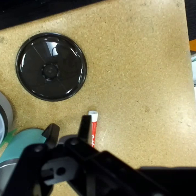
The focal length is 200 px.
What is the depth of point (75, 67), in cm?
35.6
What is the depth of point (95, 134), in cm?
40.1
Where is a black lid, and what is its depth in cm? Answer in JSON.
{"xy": [51, 67], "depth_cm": 34.0}
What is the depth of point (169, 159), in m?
0.46
